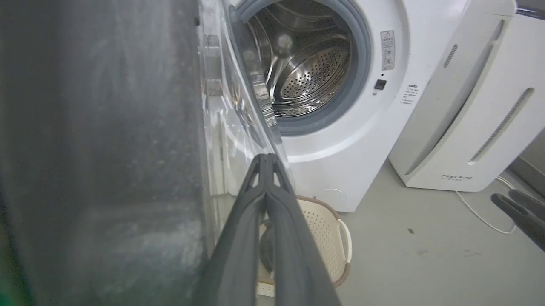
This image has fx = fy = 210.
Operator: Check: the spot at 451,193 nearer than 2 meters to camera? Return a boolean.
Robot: True
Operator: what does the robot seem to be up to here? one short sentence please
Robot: it seems to be doing laundry at an open front-loading washing machine.
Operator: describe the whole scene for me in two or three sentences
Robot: a white front-loading machine stands with its round door open, showing a shiny metal drum. a light-coloured basket sits on the grey floor below it, and another white appliance with a cord nearby is off to the right. dark gripper parts poke into the view from the bottom and the right edge.
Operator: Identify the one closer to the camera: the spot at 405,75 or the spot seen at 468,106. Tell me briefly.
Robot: the spot at 405,75
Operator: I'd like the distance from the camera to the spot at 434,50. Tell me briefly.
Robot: I'd estimate 0.411 meters.
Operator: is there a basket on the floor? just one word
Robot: yes
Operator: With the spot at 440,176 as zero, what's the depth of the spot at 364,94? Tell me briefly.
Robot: Depth difference is -0.352 meters.
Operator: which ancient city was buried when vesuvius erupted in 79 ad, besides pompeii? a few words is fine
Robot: herculaneum
